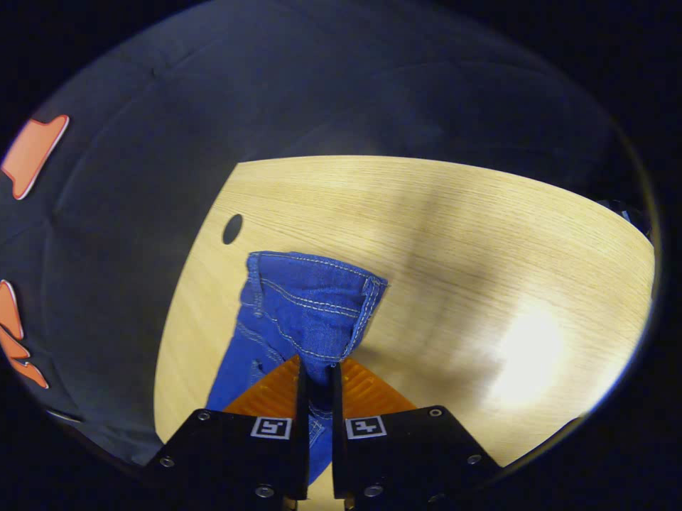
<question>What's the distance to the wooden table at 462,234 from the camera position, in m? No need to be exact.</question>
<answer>0.16 m</answer>
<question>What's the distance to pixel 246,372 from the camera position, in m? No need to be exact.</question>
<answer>0.20 m</answer>
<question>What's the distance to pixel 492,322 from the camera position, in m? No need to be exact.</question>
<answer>0.13 m</answer>
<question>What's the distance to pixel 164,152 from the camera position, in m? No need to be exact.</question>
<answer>0.29 m</answer>
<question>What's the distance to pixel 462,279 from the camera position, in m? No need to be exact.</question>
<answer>0.15 m</answer>
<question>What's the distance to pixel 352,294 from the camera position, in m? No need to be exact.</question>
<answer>0.17 m</answer>
